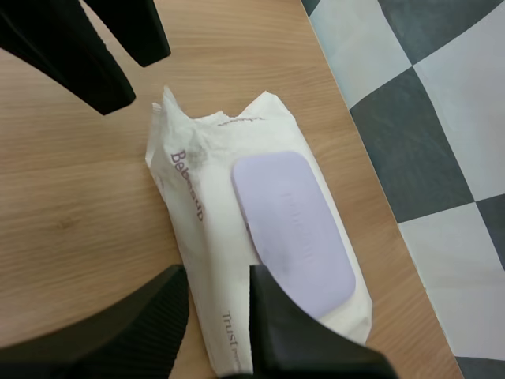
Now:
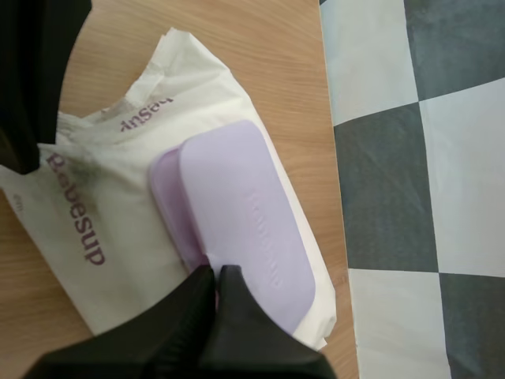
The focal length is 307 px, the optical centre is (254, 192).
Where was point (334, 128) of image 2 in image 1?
[350, 110]
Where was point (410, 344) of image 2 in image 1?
[471, 272]
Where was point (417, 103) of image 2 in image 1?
[411, 68]
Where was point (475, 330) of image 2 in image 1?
out of view
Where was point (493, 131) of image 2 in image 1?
[481, 69]
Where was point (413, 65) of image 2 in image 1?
[399, 39]
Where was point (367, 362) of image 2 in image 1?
[439, 301]
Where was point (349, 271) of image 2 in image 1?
[398, 225]
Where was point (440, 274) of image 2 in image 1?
[477, 202]
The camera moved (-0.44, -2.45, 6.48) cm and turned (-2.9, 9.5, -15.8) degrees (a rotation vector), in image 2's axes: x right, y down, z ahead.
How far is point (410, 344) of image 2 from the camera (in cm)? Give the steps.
Same point in image 1: (471, 272)
Lens distortion: small
Corrected for the turn = (471, 272) rotated by (2.9, -9.5, 15.8) degrees = (376, 293)
Shift in y = 293 - 344 = -51 px
Pixels from centre = 293 - 192 = 101 px
Depth = (focal length * move down - pixels from centre * move ahead) / shift = (307 * (-2.45) - 101 * 6.48) / (-51) = (-752.15 - 654.48) / (-51) = -1406.63 / (-51) = 27.6 cm
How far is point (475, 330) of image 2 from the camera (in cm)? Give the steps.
Same point in image 1: out of view, so can't triangulate
Depth: about 23.7 cm
